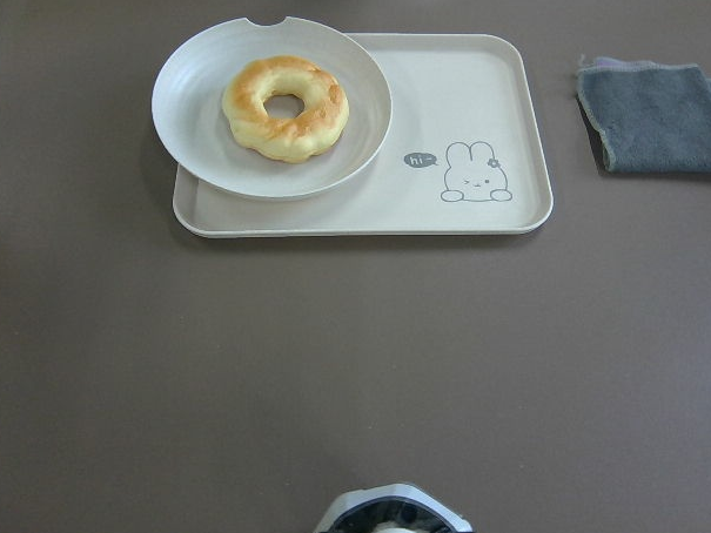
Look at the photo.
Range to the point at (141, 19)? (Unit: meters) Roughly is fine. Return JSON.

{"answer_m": 0.55}

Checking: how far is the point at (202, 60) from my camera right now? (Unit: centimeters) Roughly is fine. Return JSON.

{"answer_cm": 49}

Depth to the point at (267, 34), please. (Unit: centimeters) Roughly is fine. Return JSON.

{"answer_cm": 51}

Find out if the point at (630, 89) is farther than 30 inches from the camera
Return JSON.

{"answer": false}

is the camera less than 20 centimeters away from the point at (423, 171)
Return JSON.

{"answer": false}

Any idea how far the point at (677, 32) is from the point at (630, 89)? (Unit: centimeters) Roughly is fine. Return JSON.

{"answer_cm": 12}

